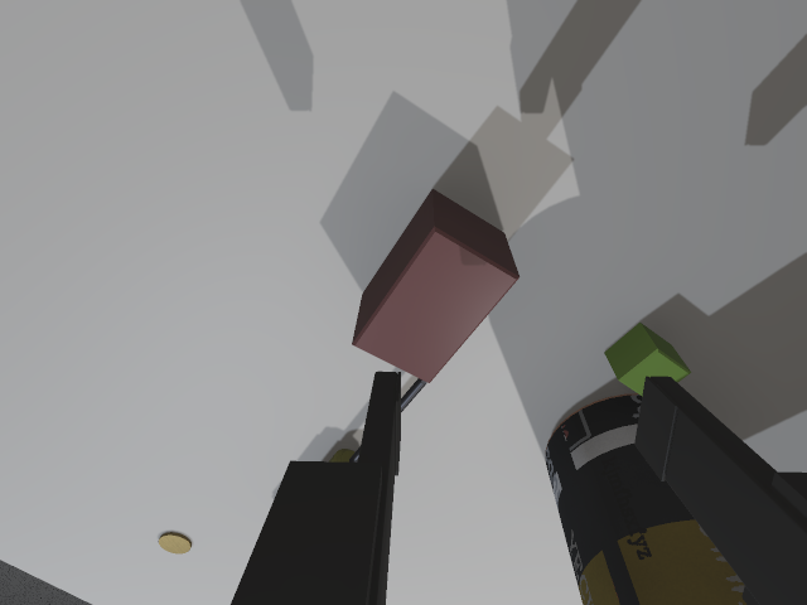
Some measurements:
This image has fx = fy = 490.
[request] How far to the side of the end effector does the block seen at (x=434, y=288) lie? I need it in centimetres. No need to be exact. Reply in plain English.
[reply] Relative to the jaws, the side-to-side position of the block seen at (x=434, y=288) is 2 centimetres left.
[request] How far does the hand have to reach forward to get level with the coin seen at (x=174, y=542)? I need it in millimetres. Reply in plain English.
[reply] The gripper's remaining advance to be level with the coin seen at (x=174, y=542) is 120 millimetres.
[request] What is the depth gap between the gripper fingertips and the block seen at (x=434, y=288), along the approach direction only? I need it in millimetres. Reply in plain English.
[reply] The forward offset of the block seen at (x=434, y=288) from the gripper's fingertips along the tool axis is 35 millimetres.
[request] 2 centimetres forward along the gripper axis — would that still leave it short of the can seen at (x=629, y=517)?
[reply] Yes.
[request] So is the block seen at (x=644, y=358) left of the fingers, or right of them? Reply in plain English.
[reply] The block seen at (x=644, y=358) is positioned to the gripper's right.
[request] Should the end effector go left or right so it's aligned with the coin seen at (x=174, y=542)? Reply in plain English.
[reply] To bring the tool in line with the coin seen at (x=174, y=542), nudge it left.
